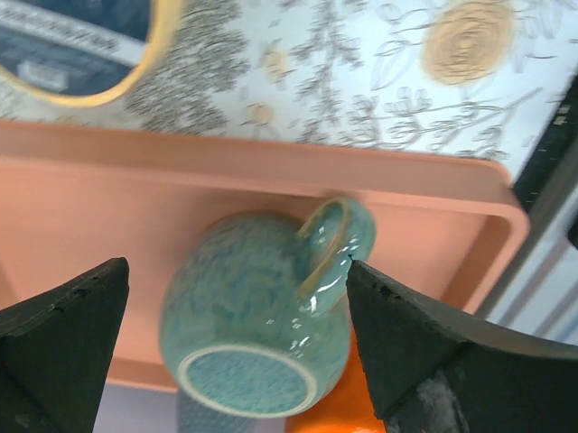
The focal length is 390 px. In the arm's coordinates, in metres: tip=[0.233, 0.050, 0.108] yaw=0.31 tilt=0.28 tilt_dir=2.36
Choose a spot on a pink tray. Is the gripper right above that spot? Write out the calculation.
Pink tray: pixel (54, 198)
Going straight down, the gripper lands at: (253, 186)
Error right in the picture ~ -0.131 m
Error up in the picture ~ -0.033 m
Picture right, in the arm's axes = (cos(yaw), sin(yaw)) = (cos(0.31), sin(0.31)) = (0.952, 0.305)
Picture up, in the arm's axes = (-sin(yaw), cos(yaw)) = (-0.305, 0.952)
Move = error right * picture right + error up * picture up = -0.131 * (0.952, 0.305) + (-0.033) * (-0.305, 0.952) = (-0.115, -0.071) m
New position = tip + move = (0.233, 0.050) + (-0.115, -0.071) = (0.118, -0.021) m
Distance to move = sqrt((-0.115)**2 + (-0.071)**2) = 0.135 m
Lined up (within 0.02 m)? 0.135 >= 0.02, so no
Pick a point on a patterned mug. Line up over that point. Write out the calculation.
Patterned mug: pixel (256, 324)
Going straight down, the gripper lands at: (253, 186)
Error right in the picture ~ 0.008 m
Error up in the picture ~ -0.039 m
Picture right, in the arm's axes = (cos(yaw), sin(yaw)) = (cos(0.31), sin(0.31)) = (0.952, 0.305)
Picture up, in the arm's axes = (-sin(yaw), cos(yaw)) = (-0.305, 0.952)
Move = error right * picture right + error up * picture up = 0.008 * (0.952, 0.305) + (-0.039) * (-0.305, 0.952) = (0.020, -0.035) m
New position = tip + move = (0.233, 0.050) + (0.020, -0.035) = (0.253, 0.015) m
Distance to move = sqrt(0.020**2 + (-0.035)**2) = 0.040 m
Lined up already (within 0.02 m)? 0.040 >= 0.02, so no
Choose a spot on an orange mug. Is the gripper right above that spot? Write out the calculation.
Orange mug: pixel (341, 414)
Going straight down, the gripper lands at: (253, 186)
Error right in the picture ~ 0.059 m
Error up in the picture ~ -0.118 m
Picture right, in the arm's axes = (cos(yaw), sin(yaw)) = (cos(0.31), sin(0.31)) = (0.952, 0.305)
Picture up, in the arm's axes = (-sin(yaw), cos(yaw)) = (-0.305, 0.952)
Move = error right * picture right + error up * picture up = 0.059 * (0.952, 0.305) + (-0.118) * (-0.305, 0.952) = (0.092, -0.094) m
New position = tip + move = (0.233, 0.050) + (0.092, -0.094) = (0.325, -0.044) m
Distance to move = sqrt(0.092**2 + (-0.094)**2) = 0.132 m
Lined up (within 0.02 m)? 0.132 >= 0.02, so no
